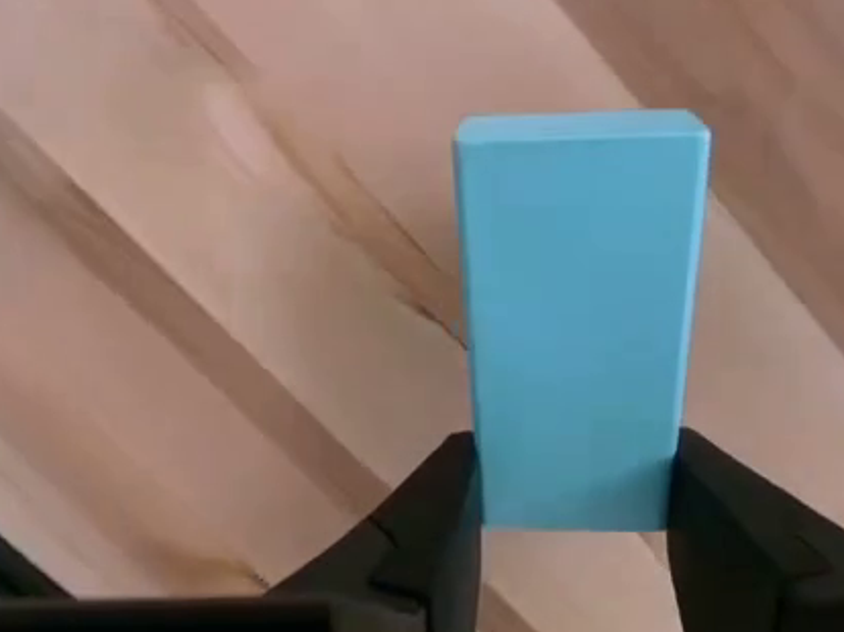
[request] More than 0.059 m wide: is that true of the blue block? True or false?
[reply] false
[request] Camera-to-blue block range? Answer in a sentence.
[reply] It's 0.077 m away.
